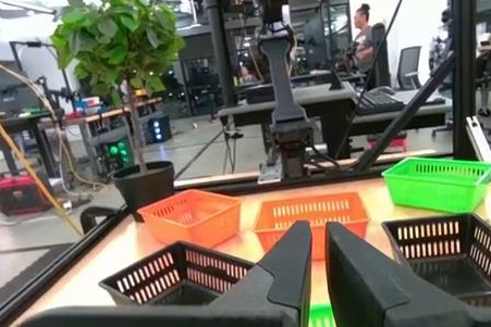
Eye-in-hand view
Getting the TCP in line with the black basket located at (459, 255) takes 20.4 centimeters right and 17.9 centimeters down.
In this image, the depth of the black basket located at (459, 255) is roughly 42.7 centimeters.
